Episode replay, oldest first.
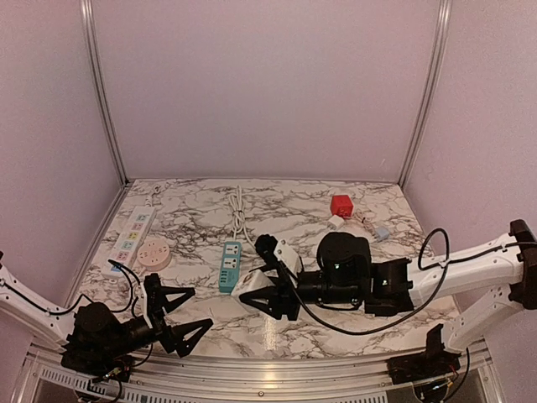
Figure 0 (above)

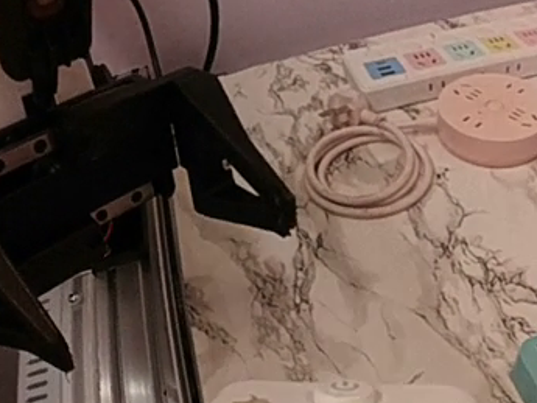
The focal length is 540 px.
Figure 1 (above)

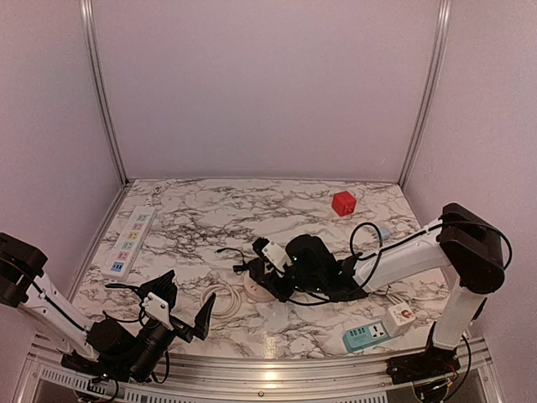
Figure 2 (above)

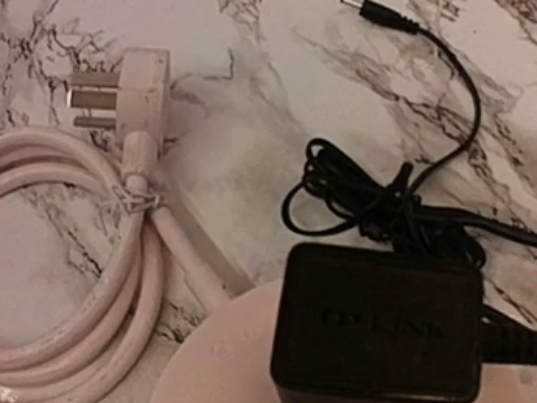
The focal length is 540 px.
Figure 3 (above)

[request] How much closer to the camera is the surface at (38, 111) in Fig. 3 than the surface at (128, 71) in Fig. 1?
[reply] 0.448 m
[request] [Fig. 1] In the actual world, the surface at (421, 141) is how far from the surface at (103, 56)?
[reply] 0.407 m
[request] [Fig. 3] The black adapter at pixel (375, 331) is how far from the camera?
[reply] 0.085 m
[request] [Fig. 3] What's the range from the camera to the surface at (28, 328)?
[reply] 0.167 m
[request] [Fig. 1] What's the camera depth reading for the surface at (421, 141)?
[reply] 0.455 m
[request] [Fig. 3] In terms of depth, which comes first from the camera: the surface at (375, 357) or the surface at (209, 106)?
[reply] the surface at (375, 357)
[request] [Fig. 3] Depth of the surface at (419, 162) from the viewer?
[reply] 0.189 m
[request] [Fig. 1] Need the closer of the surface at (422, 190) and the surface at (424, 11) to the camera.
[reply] the surface at (422, 190)
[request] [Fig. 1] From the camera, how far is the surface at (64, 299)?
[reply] 0.406 m
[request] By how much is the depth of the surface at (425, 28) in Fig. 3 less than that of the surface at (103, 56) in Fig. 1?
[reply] 0.416 m
